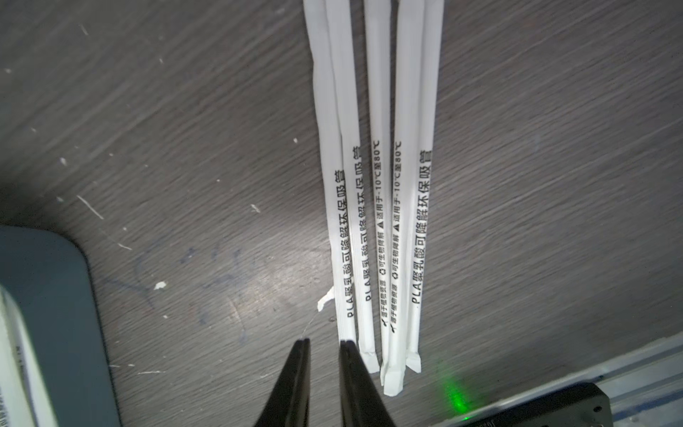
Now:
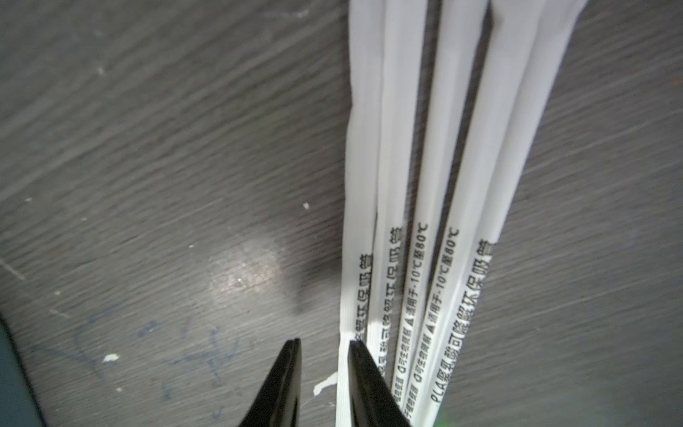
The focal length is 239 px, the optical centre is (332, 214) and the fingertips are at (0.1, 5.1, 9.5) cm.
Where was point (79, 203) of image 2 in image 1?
[143, 154]
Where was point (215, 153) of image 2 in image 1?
[232, 107]
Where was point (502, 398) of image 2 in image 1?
[474, 304]
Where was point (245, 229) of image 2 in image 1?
[254, 163]
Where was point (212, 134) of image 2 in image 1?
[229, 95]
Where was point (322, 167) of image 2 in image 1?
[303, 110]
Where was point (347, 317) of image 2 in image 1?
[333, 227]
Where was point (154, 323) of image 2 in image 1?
[193, 249]
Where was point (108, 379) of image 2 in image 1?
[157, 306]
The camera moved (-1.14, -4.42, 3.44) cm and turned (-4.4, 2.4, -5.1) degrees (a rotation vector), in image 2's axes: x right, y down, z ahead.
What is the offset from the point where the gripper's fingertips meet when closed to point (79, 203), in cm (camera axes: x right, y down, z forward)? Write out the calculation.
In image 1: (143, 154)
Lens distortion: small
Corrected for the turn = (143, 154) rotated by (4.4, -2.4, 5.1) degrees = (128, 113)
Disparity in y = 113 - 203 = -90 px
Pixels from centre = 113 - 214 = -101 px
Depth = (focal length × move down - pixels from centre × move ahead) / disparity = (239 × (-4.42) - (-101) × 3.44) / (-90) = (-1056.38 - (-347.44)) / (-90) = -708.94 / (-90) = 7.9 cm
Right of the camera = (x - centre x) × depth / focal length = (79 - 332) × 7.9 / 239 = -8.4 cm
Down from the camera = (y - centre y) × depth / focal length = (203 - 214) × 7.9 / 239 = -0.4 cm
From the fingertips = (right, down, depth) - fingertips = (-8.4, -0.4, 7.9) - (0.1, 5.1, 9.5) = (-8.5, -5.5, -1.6) cm
Would closing now pinch that exact spot? no
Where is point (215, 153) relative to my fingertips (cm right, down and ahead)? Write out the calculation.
In image 1: (232, 107)
Lens distortion: small, but non-square pixels can throw off triangulation
Depth by eye ≈ 7.8 cm
Right of the camera = (x - centre x) × depth / focal length = (215 - 332) × 7.8 / 239 = -3.8 cm
Down from the camera = (y - centre y) × depth / focal length = (153 - 214) × 7.8 / 239 = -2.0 cm
From the fingertips = (right, down, depth) - fingertips = (-3.8, -2.0, 7.8) - (0.1, 5.1, 9.5) = (-3.9, -7.1, -1.7) cm
Would closing now pinch that exact spot? no
